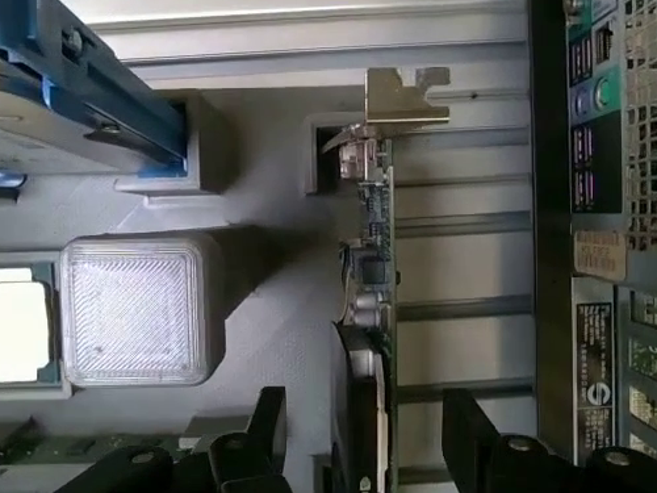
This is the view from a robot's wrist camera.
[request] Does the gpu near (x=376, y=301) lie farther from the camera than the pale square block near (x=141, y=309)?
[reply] Yes.
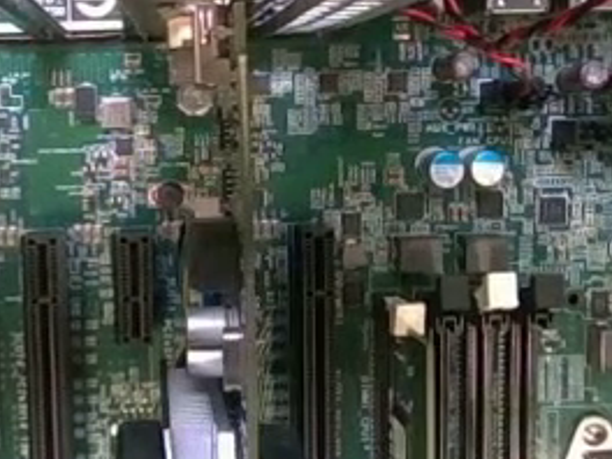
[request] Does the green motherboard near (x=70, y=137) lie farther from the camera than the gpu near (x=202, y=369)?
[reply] Yes.
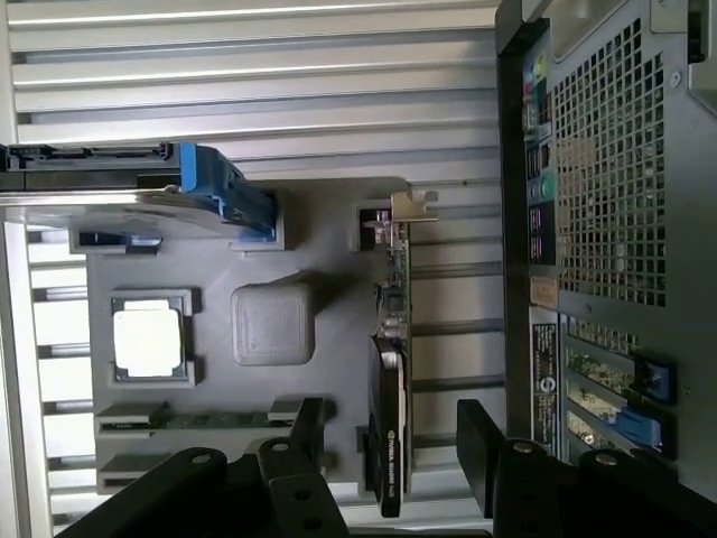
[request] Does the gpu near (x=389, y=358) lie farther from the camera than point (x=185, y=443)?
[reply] No.
